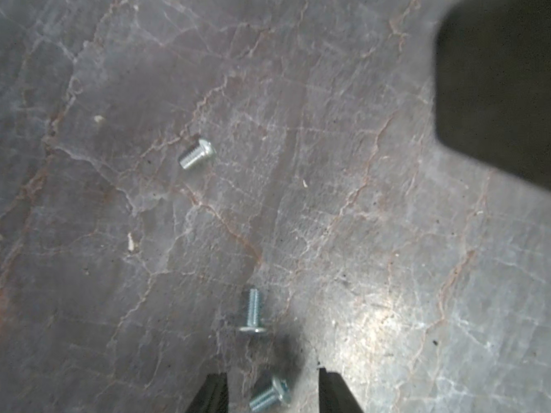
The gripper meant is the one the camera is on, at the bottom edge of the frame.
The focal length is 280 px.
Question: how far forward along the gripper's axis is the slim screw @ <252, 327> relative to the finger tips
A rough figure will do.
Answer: The slim screw @ <252, 327> lies ahead of the gripper tips, along the gripper axis, by 2 centimeters.

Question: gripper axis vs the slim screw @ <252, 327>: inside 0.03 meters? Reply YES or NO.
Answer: YES

